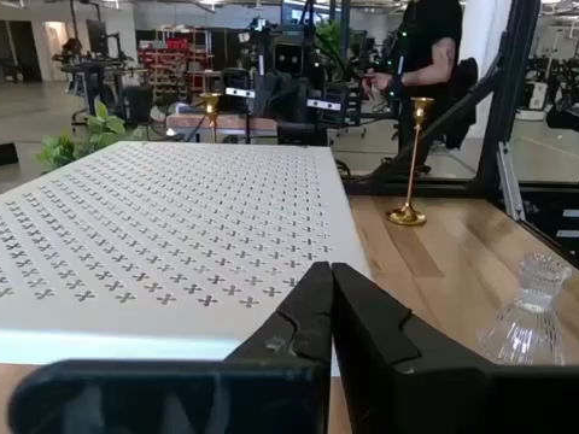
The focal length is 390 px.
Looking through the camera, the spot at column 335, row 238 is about 0.194 m away.
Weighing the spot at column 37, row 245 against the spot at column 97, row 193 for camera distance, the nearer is the spot at column 37, row 245.
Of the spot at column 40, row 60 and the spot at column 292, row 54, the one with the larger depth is the spot at column 40, row 60.
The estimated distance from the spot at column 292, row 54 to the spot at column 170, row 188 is 0.388 m.
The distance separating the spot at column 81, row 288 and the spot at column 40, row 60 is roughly 4.452 m.
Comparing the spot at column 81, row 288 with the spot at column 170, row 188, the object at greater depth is the spot at column 170, row 188.
